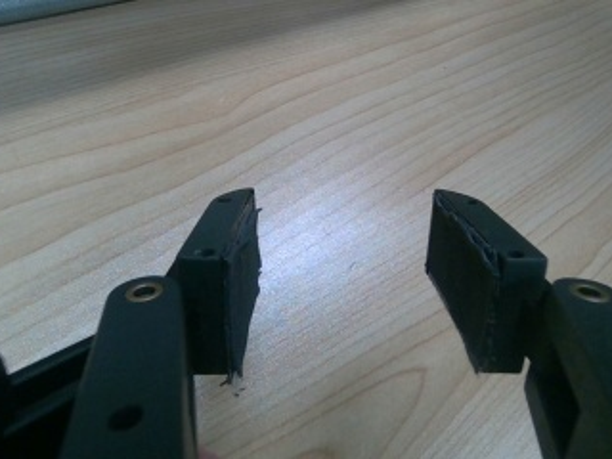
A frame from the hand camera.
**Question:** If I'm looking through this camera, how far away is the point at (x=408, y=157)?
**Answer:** 17.8 centimeters

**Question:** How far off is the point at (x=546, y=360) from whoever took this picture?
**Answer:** 7.0 centimeters

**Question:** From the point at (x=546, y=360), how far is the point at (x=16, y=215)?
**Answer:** 14.9 centimeters

